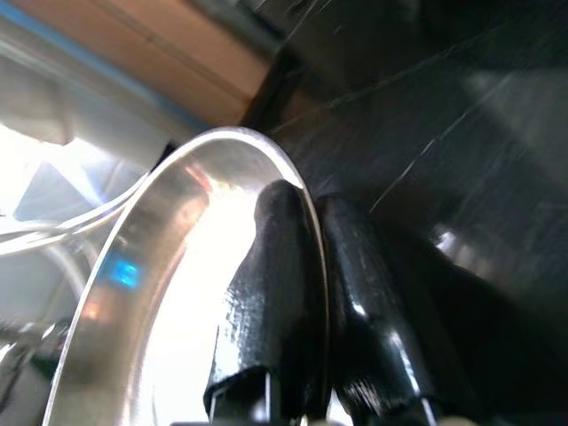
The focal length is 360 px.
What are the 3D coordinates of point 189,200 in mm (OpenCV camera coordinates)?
(-52, -5, 193)

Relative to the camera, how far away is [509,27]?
12.4cm

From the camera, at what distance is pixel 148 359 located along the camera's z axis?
19.5cm

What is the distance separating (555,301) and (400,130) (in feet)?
0.30

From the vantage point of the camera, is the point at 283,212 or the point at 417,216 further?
the point at 417,216

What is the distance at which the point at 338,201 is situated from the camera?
8.4cm

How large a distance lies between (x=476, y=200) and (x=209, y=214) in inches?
5.10

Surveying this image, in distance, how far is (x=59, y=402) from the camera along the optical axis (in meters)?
0.17

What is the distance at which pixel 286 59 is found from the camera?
271mm

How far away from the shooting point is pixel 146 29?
0.741 feet

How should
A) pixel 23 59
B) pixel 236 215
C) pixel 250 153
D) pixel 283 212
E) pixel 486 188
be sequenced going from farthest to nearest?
1. pixel 23 59
2. pixel 236 215
3. pixel 250 153
4. pixel 486 188
5. pixel 283 212

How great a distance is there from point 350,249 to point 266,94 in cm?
22.1

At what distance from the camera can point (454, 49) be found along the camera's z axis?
0.467 feet

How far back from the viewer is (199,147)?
17.1 cm

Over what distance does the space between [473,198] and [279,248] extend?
7.0cm

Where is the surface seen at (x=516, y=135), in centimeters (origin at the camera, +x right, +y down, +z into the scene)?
(6.7, -2.1, 10.3)

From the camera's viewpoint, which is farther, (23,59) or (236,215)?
(23,59)

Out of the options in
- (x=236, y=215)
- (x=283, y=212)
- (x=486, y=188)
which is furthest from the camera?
(x=236, y=215)

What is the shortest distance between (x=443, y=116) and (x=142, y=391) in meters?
0.20

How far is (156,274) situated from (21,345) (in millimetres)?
154

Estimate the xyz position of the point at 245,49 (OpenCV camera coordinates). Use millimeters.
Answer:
(-28, -111, 246)

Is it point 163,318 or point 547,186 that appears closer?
point 547,186

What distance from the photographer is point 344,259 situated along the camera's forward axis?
67mm
